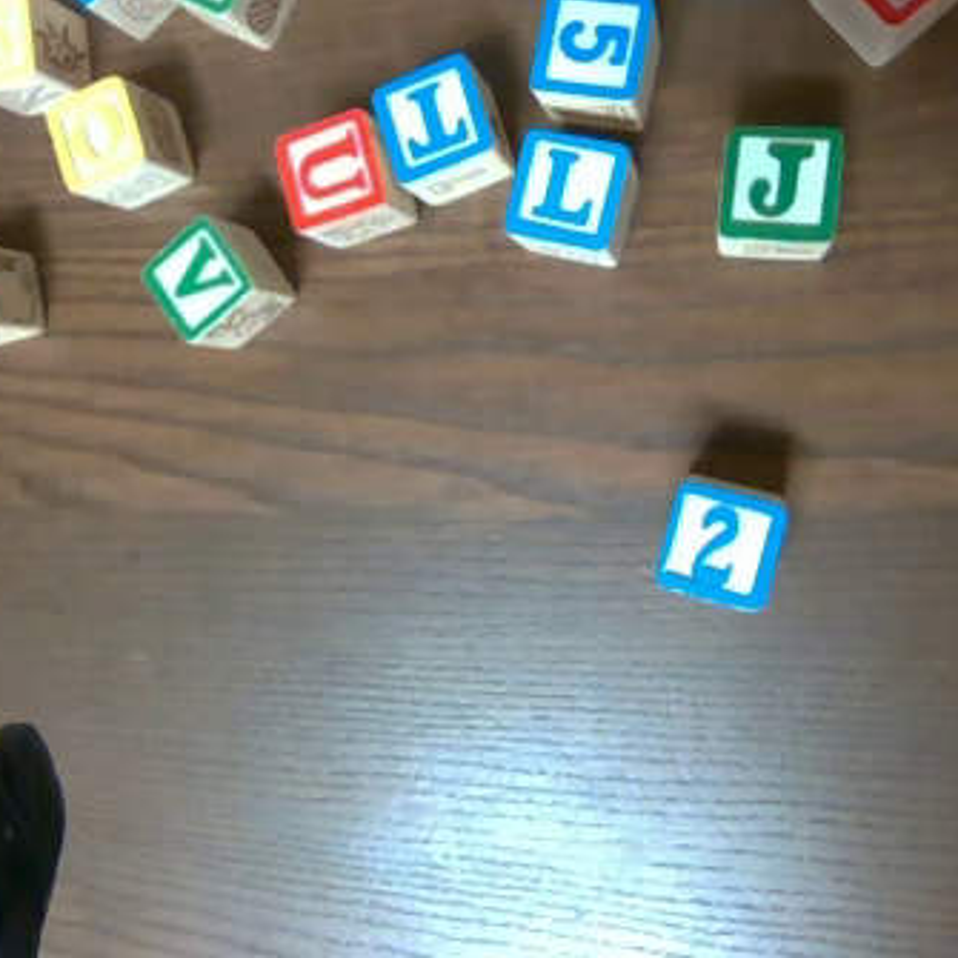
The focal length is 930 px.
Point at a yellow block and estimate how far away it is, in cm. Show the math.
Location: (90, 115)
Endpoints: (81, 90), (111, 179)
Size in pixels = √((111 - 81)² + (179 - 90)²) = 94 px
Physical size ≈ 3.0 cm
Distance from the camera = focal length × physical size / size in pixels = 930 × 3.0 / 94 = 29.7 cm
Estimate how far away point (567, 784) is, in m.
0.293
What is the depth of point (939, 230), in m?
0.261
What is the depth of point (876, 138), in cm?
26.5
